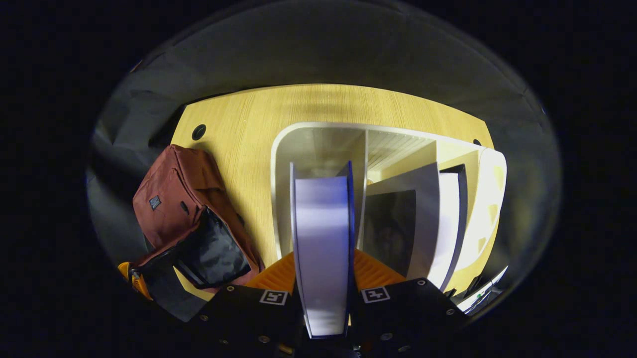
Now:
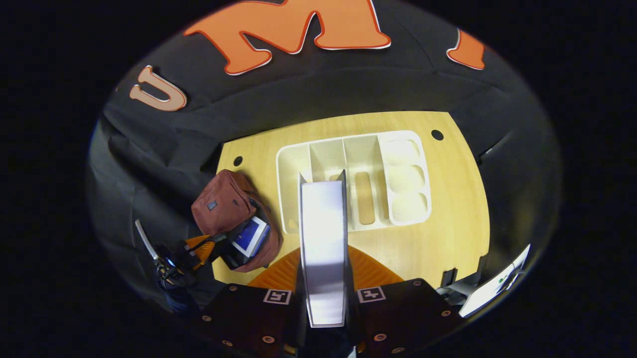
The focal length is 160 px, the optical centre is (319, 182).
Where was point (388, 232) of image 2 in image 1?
hidden
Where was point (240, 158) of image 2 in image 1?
[202, 127]
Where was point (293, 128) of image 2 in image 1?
[297, 88]
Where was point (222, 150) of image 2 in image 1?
[181, 116]
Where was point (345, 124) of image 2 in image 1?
[380, 99]
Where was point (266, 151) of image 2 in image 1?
[243, 120]
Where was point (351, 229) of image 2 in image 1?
hidden
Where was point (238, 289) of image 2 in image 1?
on the gripper
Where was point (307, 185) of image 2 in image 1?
moved
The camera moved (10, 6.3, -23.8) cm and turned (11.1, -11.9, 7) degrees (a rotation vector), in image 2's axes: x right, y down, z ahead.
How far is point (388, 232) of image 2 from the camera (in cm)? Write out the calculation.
Same point in image 1: hidden, so can't triangulate
Estimated depth ≈ 42.4 cm
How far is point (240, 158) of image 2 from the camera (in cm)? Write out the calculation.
Same point in image 1: (202, 127)
Lens distortion: too large to triangulate
Estimated depth ≈ 66.2 cm
